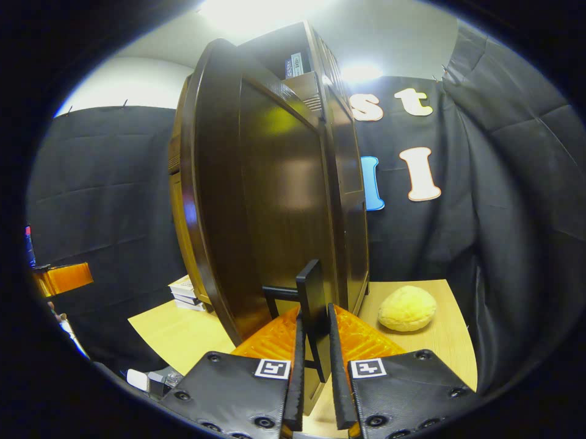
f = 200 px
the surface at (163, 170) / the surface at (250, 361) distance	60.5 inches
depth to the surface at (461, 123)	24.4 inches
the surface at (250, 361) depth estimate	2.5 inches
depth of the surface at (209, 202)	3.7 inches
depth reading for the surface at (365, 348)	2.9 inches
